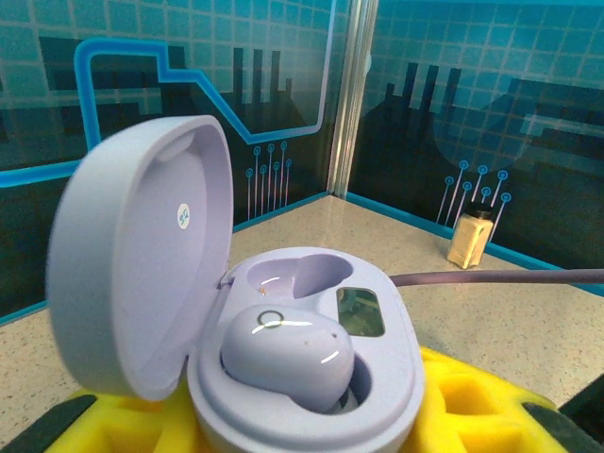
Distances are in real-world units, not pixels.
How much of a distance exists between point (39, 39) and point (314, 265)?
0.443m

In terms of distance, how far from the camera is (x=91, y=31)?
40.8cm

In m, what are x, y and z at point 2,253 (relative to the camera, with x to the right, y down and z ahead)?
(-0.340, 0.031, 0.412)

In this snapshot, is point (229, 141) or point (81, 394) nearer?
point (81, 394)

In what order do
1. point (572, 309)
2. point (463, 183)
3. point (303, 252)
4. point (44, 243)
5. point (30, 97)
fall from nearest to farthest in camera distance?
point (303, 252), point (30, 97), point (44, 243), point (572, 309), point (463, 183)

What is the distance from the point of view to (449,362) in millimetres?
71

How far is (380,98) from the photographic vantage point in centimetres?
78.9

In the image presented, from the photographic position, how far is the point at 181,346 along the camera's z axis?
6.9cm

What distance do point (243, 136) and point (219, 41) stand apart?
156 mm

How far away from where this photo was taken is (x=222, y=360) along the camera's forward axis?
0.190 feet

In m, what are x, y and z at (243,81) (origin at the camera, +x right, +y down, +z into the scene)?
(-0.095, -0.236, 0.599)

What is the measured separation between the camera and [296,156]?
77.5 cm

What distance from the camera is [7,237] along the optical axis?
1.349ft

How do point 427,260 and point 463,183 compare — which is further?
point 463,183

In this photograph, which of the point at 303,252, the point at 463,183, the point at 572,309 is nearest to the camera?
the point at 303,252

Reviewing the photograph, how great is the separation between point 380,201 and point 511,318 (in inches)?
16.55

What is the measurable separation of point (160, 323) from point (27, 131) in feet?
1.435

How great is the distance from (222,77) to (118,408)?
0.575 metres

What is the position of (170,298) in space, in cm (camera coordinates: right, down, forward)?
(-2.7, 1.5, 7.6)

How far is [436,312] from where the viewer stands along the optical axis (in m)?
0.498

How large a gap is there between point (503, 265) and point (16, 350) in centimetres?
70.0

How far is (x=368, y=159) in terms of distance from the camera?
85.2 cm

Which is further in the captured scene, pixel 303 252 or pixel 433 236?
pixel 433 236
